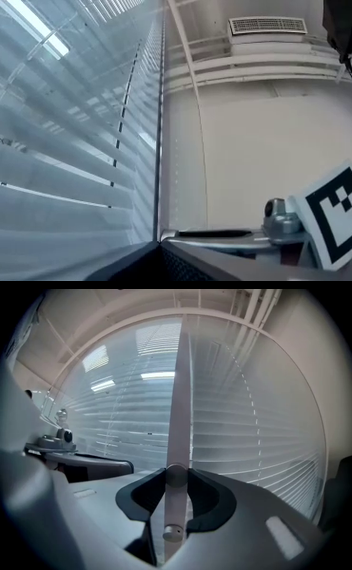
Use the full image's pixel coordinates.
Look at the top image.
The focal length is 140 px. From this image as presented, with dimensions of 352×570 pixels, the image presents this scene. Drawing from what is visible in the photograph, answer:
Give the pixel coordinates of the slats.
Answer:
(37,170)

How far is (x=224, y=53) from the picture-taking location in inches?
80.72

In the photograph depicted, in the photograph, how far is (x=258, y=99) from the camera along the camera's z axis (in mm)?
2023

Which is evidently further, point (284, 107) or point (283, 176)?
point (284, 107)

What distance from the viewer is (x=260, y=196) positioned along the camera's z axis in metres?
1.403

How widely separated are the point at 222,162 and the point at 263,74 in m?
1.325

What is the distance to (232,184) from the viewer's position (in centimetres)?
152.7

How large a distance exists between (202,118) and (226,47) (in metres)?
1.120

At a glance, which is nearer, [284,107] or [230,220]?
[230,220]

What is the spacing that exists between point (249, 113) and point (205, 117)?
621 mm

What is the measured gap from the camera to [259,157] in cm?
162.3

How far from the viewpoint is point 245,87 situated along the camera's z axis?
2178 mm

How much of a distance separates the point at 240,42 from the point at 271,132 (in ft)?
3.818

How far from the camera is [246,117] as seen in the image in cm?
192.0

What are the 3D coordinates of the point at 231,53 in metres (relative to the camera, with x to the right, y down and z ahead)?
(0.721, -1.120, 1.732)

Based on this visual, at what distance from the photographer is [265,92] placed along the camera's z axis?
2072mm

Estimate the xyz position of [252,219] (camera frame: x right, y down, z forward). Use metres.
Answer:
(0.837, 0.790, 1.310)
